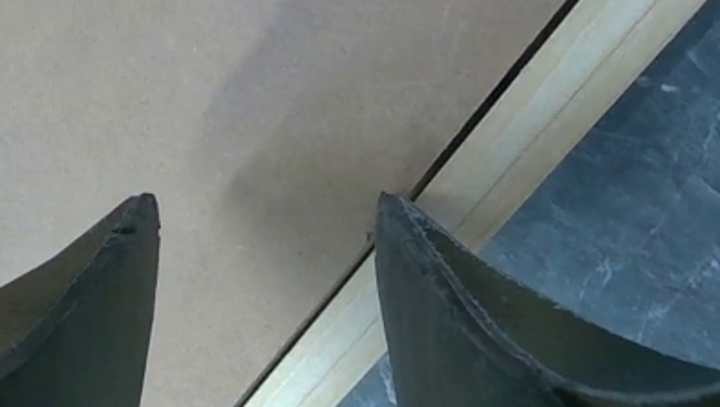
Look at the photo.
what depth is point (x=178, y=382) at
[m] 0.194
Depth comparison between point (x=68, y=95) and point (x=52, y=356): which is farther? point (x=68, y=95)
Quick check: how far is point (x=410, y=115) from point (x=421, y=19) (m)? 0.019
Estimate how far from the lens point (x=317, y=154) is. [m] 0.161
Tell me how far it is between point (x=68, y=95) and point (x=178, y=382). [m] 0.074
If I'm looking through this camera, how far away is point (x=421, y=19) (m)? 0.144
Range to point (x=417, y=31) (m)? 0.145
